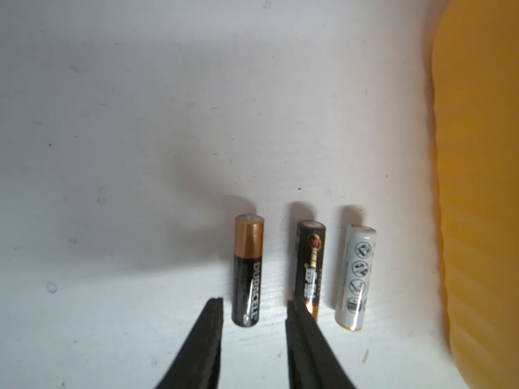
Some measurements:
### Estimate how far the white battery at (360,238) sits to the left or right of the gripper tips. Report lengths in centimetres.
right: 5.0cm

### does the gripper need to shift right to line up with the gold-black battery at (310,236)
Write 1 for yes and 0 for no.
1

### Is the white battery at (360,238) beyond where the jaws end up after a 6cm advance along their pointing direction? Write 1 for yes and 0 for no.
0

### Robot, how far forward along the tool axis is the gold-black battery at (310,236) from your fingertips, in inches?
approx. 1.0in

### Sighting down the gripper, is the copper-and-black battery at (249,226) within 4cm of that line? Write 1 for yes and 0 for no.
1

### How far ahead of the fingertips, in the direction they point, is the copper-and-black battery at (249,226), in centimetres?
approx. 2.4cm

